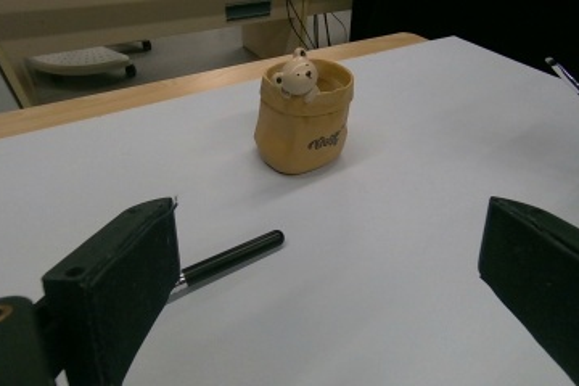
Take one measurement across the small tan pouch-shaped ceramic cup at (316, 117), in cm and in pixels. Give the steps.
Actual size ≈ 7.6 cm
Endpoints: (259, 110), (347, 122)
Size in the image = √((347 − 259)² + (122 − 110)²) = 89 px
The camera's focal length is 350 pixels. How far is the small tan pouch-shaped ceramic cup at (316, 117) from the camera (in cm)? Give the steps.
Depth = focal length × actual size ÷ size in the image = 350 × 7.6 ÷ 89 = 29.9 cm
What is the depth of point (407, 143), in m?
0.36
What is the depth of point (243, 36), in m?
2.11
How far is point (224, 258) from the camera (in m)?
0.23
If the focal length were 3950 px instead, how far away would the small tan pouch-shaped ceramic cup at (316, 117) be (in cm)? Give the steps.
Depth = focal length × actual size ÷ size in the image = 3950 × 7.6 ÷ 89 = 337.3 cm
